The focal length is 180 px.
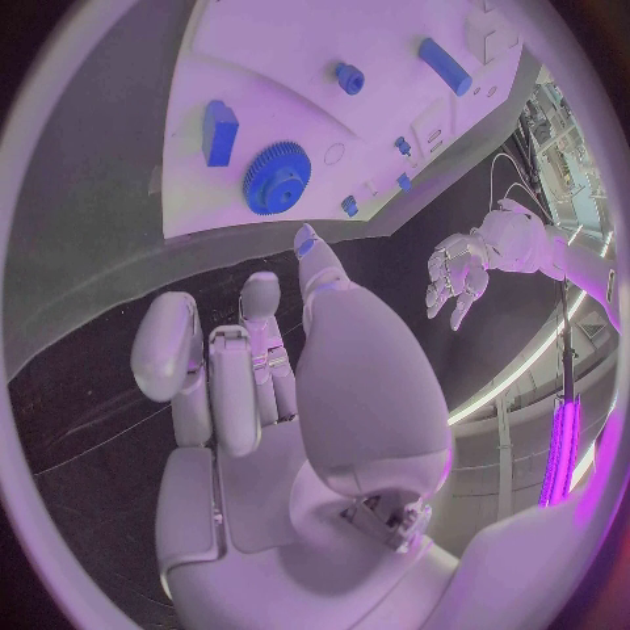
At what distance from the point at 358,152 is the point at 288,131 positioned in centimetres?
10.2

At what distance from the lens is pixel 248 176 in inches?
4.86

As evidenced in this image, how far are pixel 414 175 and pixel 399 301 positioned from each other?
881 mm

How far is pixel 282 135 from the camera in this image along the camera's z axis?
0.11 meters

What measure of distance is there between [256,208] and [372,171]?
0.577ft

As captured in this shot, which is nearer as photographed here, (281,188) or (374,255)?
(281,188)

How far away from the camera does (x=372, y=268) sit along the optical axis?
109.9 cm

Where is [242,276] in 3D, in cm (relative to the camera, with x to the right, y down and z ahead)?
(-27.7, -12.7, 70.0)

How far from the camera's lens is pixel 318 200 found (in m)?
0.22

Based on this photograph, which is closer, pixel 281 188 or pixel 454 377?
pixel 281 188

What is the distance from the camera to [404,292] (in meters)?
1.04

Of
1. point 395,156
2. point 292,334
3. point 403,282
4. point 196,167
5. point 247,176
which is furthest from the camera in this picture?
point 403,282

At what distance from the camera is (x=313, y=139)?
126 mm

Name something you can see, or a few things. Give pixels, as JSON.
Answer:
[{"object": "empty palm", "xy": [261, 498]}]

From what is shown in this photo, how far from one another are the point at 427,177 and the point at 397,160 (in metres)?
0.20

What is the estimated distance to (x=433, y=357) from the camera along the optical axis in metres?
1.01

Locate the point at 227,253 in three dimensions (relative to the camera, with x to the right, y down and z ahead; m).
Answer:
(-0.106, -0.063, 0.212)

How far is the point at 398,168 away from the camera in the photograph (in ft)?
0.78
